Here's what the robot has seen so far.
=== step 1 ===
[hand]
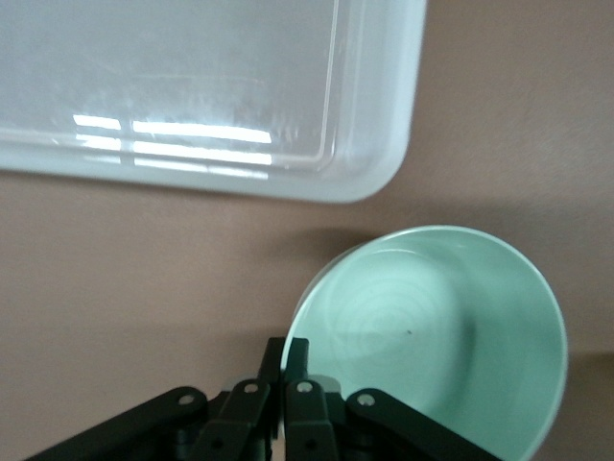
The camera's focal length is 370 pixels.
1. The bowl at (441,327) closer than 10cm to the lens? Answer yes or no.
no
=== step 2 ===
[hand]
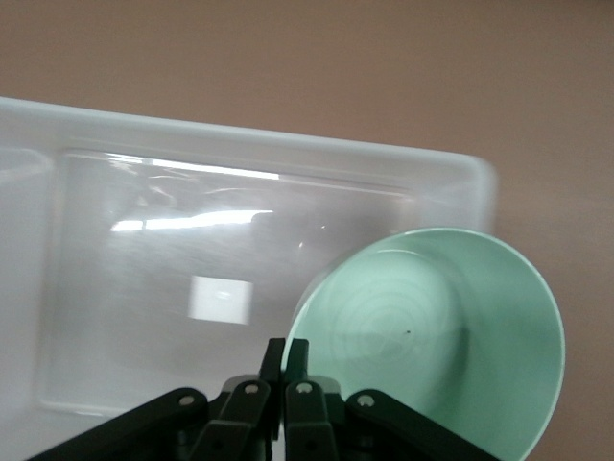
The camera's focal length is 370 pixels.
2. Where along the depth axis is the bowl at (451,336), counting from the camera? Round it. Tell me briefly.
The depth is 19cm.
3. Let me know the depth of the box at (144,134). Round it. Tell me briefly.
Maybe 23cm.
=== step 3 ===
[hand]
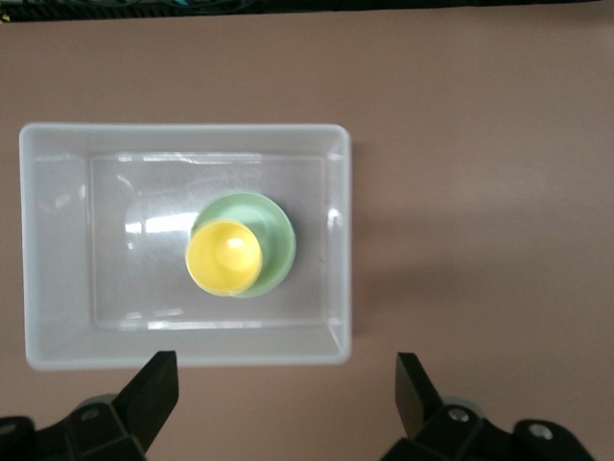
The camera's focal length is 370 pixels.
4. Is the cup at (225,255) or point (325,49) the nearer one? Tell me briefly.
The cup at (225,255), I think.
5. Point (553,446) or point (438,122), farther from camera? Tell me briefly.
Point (438,122) is more distant.
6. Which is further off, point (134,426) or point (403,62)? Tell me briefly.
I think point (403,62).
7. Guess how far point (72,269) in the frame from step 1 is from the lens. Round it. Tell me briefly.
It's about 18cm away.
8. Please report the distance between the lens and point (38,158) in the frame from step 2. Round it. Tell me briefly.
Roughly 28cm.
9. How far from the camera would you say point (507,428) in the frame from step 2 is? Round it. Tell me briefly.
16cm, roughly.
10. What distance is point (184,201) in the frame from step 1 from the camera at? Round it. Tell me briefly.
Somewhere near 18cm.
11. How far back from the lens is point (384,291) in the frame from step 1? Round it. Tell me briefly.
The camera is 18cm from point (384,291) in the frame from step 1.
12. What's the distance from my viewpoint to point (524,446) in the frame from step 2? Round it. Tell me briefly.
16cm from the camera.
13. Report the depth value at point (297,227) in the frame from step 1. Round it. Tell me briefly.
The camera is 18cm from point (297,227) in the frame from step 1.
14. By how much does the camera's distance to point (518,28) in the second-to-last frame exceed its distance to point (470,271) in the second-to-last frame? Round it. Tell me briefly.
Something like 14cm.
